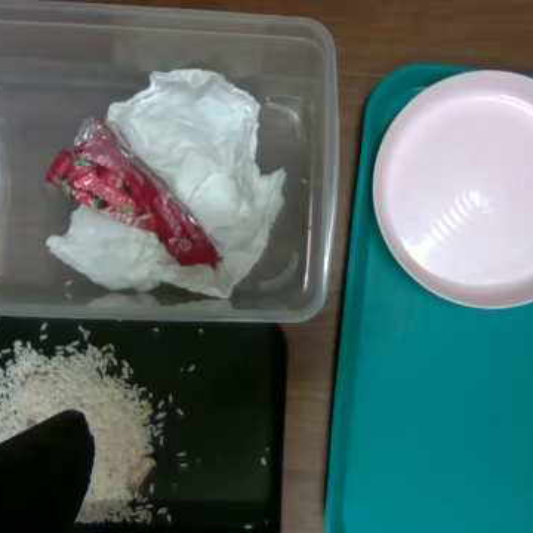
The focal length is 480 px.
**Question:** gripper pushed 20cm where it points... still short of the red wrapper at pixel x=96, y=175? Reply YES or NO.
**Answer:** YES.

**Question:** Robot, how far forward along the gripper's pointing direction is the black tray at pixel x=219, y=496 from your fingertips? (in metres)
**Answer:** 0.192m.

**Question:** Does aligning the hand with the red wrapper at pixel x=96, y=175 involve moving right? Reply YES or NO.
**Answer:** NO.

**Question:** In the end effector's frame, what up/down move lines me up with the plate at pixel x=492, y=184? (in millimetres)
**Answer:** It's 39mm down in the gripper's frame.

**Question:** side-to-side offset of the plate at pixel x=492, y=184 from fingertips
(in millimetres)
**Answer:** Estimate: 137mm to the right.

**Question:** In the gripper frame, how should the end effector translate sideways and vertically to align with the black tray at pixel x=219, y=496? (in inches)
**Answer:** Go 3.3in to the left and 10.2in down.

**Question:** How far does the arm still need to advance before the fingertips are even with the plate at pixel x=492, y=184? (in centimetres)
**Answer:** Roughly 31.2cm ahead of the tips.

